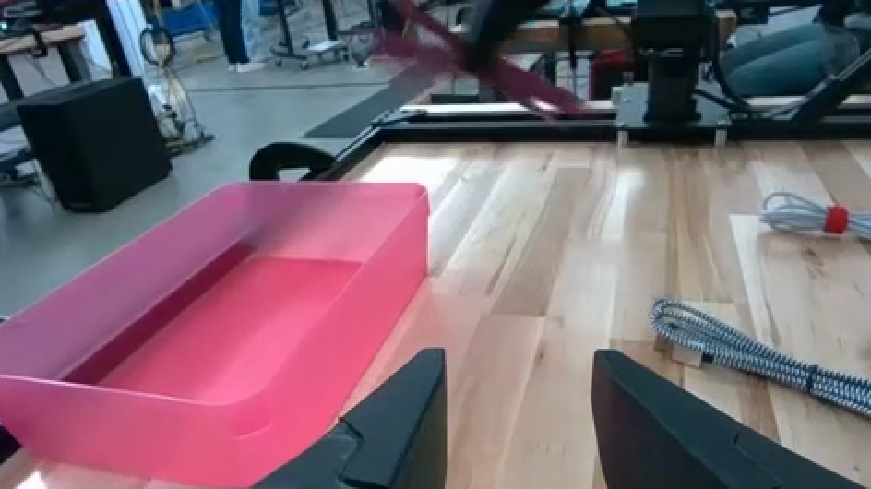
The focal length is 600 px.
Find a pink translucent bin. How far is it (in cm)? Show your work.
Position in the image: (174, 371)
Endpoints: (41, 456), (426, 216)
Apparent span = sqrt((426 - 41)^2 + (456 - 216)^2) = 454 px
Physical span: about 26.7 cm
Distance = focal length * physical span / apparent span = 600 * 26.7 / 454 = 35.3 cm
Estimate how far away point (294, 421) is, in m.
0.287
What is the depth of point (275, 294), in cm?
45.3
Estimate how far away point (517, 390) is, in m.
0.332
